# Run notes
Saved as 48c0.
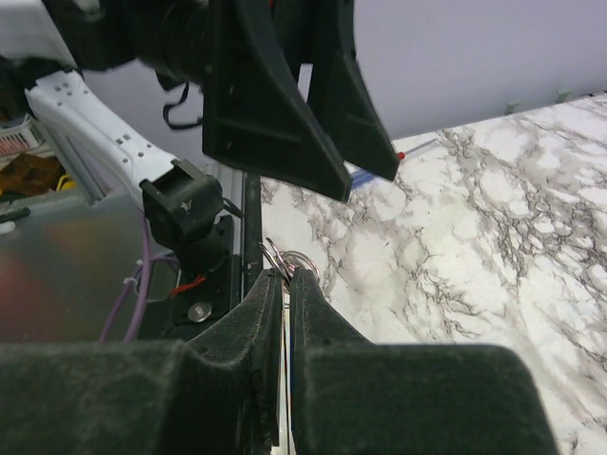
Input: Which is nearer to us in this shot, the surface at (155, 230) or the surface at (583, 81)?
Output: surface at (155, 230)
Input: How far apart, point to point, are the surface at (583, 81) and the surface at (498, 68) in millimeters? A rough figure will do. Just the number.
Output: 193
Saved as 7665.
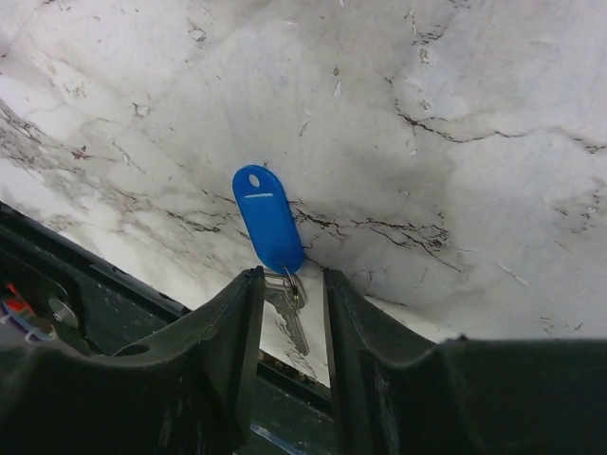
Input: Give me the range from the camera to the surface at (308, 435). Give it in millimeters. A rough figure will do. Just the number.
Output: 239
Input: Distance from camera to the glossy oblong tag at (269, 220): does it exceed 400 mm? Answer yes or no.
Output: No
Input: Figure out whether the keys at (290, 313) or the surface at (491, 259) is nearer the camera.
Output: surface at (491, 259)
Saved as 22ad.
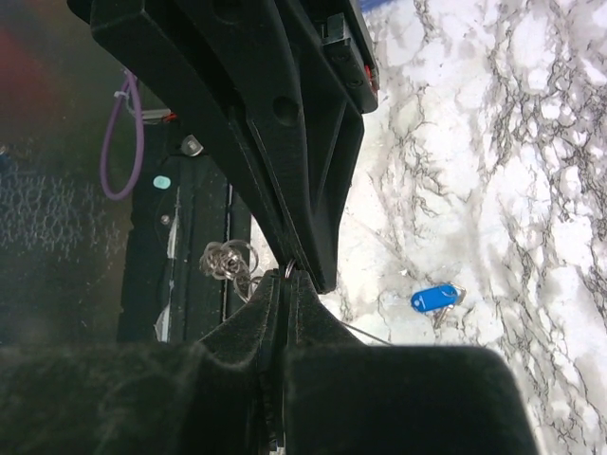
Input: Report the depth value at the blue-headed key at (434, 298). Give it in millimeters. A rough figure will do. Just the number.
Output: 395
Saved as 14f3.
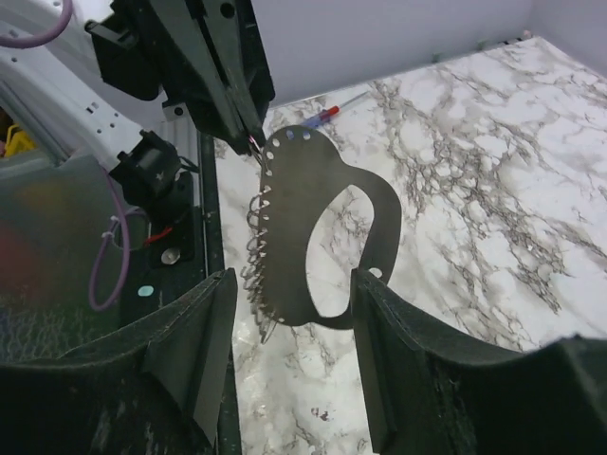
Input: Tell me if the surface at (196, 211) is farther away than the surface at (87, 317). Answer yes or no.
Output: Yes
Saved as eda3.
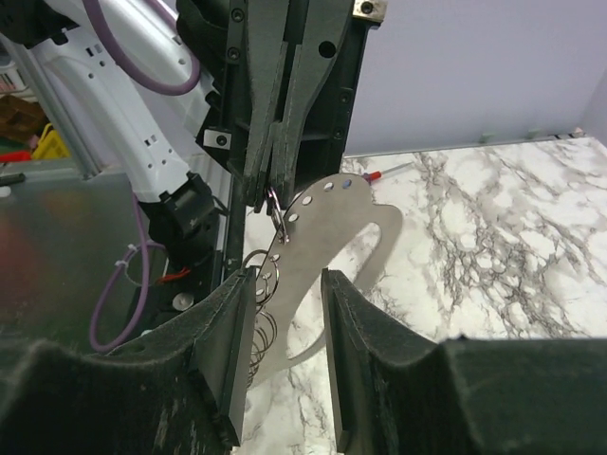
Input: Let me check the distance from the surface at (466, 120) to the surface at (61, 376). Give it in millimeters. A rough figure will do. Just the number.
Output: 861
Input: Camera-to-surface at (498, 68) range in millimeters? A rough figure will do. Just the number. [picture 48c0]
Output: 690
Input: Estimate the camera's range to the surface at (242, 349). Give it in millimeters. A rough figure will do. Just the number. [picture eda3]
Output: 113
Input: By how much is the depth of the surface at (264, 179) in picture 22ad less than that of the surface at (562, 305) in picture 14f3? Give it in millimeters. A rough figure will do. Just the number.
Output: 288
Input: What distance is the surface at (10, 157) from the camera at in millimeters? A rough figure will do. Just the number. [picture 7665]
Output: 214
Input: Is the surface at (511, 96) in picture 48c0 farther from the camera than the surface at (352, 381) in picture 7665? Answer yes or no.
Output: Yes
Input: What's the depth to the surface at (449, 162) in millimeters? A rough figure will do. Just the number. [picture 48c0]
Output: 602
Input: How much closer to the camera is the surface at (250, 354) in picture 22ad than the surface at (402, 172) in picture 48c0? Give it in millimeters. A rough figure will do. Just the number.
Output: 537
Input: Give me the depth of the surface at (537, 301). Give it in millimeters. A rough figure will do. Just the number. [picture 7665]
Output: 118
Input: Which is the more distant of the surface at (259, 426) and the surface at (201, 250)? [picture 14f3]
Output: surface at (201, 250)
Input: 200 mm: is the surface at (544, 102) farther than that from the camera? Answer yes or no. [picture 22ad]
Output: Yes
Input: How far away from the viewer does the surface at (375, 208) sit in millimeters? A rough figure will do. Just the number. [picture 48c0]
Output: 549
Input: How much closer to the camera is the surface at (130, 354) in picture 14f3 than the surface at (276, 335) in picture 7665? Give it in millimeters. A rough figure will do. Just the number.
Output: 125
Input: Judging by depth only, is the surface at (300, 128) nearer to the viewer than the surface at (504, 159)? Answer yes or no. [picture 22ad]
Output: Yes
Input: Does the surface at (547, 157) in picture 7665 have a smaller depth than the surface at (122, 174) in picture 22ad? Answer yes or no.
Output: Yes
